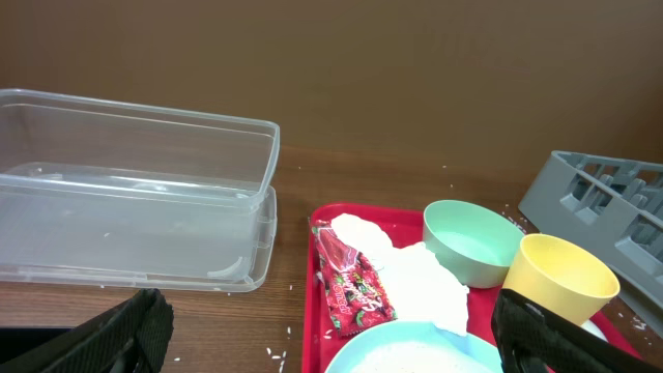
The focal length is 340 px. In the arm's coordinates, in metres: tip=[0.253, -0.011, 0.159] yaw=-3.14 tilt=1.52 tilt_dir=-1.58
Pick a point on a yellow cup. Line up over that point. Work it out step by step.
Yellow cup: pixel (555, 289)
Going straight down, the gripper lands: below the image
Error right in the image ≈ 0.192 m
Error up in the image ≈ 0.122 m
Image right, in the arm's axes = (cos(yaw), sin(yaw)) = (cos(-3.14), sin(-3.14)) = (-1.000, -0.002)
Image up, in the arm's axes = (-sin(yaw), cos(yaw)) = (0.002, -1.000)
Move = error right × image right + error up × image up = 0.192 × (-1.000, -0.002) + 0.122 × (0.002, -1.000) = (-0.192, -0.122) m
Goal = tip + move = (0.253, -0.011) + (-0.192, -0.122) = (0.061, -0.133) m
Distance to move = √((-0.192)² + (-0.122)²) = 0.227 m
Lined up already (within 0.02 m)? 0.227 ≥ 0.02, so no
